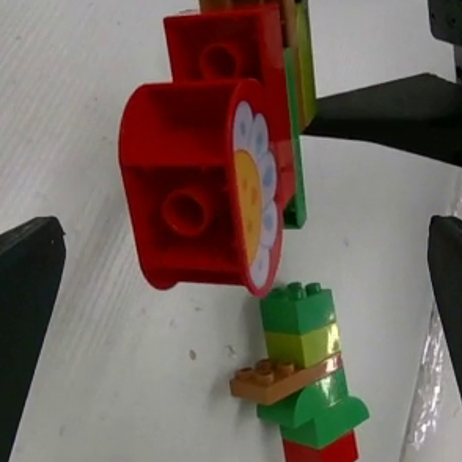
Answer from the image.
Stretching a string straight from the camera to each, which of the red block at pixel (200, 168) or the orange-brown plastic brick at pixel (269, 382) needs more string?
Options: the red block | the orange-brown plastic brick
the orange-brown plastic brick
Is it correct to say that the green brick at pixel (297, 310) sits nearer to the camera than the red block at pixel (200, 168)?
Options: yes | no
no
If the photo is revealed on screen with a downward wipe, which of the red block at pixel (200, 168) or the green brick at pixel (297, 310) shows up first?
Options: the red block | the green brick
the red block
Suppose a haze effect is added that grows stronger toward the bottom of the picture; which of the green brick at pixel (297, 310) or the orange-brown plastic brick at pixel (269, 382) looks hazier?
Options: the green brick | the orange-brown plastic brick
the orange-brown plastic brick
